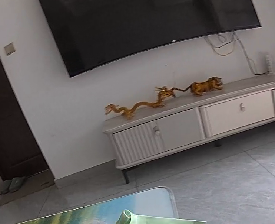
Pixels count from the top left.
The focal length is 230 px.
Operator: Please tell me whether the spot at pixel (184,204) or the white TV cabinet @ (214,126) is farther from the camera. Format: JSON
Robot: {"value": "white TV cabinet @ (214,126)"}
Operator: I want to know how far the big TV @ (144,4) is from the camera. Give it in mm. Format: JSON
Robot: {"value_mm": 1568}
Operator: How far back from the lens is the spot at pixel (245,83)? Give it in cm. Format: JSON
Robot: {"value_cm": 163.2}
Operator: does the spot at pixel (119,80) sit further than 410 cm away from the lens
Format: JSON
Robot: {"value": false}
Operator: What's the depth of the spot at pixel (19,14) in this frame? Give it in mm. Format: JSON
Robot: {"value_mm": 1568}
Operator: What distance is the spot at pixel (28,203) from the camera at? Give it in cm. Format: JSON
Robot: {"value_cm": 176.0}
